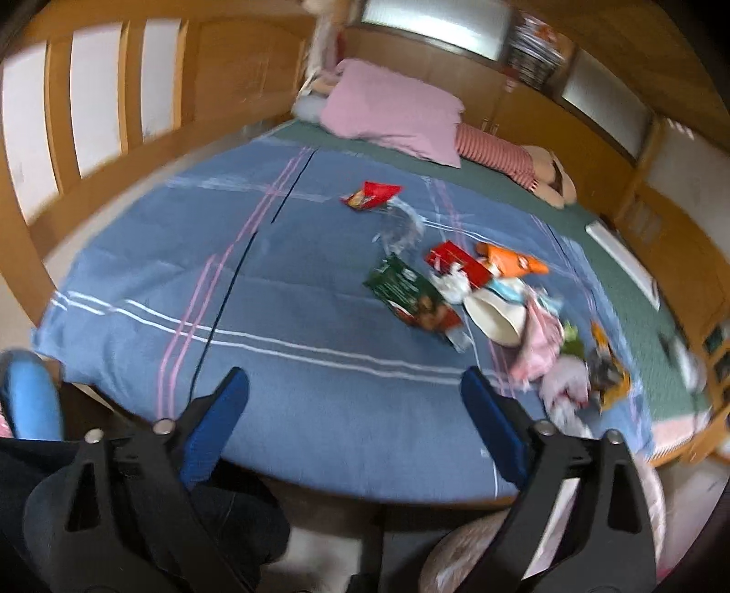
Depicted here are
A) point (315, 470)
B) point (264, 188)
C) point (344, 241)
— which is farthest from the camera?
point (264, 188)

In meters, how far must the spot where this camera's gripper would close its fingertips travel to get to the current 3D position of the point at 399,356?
0.162

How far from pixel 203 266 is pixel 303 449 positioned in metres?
0.231

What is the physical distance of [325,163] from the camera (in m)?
0.589

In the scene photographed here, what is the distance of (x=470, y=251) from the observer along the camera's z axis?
46.0cm

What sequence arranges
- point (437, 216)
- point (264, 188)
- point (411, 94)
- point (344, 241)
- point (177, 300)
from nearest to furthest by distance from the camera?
point (177, 300) < point (344, 241) < point (264, 188) < point (437, 216) < point (411, 94)

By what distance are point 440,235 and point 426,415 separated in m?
0.328

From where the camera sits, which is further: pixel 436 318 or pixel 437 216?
pixel 437 216

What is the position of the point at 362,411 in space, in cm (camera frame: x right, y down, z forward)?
(0.8, 10.5, 23.5)

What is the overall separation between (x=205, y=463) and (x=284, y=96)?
1054 millimetres

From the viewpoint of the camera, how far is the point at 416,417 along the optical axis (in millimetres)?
239

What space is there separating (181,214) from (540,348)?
53.0cm

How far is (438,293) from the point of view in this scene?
29.4 centimetres

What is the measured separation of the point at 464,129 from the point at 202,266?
3.588ft

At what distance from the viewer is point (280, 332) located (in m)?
0.271

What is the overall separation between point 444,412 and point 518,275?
28.5 centimetres

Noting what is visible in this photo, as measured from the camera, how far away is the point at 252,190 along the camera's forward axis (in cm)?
44.8

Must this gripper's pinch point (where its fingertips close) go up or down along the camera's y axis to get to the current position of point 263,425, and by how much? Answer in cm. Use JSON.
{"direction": "down", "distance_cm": 7.7}

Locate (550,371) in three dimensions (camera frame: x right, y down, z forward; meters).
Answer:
(0.230, 0.091, 0.260)

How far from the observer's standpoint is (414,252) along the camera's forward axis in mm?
413

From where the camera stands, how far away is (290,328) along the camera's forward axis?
278mm

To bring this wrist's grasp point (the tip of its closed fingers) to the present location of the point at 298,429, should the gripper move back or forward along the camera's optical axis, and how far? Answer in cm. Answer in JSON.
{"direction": "forward", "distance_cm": 8.4}

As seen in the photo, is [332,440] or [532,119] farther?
[532,119]

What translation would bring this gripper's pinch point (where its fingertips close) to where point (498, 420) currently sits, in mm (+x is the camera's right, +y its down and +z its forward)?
(47, 6, -55)

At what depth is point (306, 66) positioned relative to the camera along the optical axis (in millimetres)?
833

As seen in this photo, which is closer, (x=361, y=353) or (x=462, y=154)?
(x=361, y=353)

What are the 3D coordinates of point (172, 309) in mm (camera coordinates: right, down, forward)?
(-192, 17, 252)
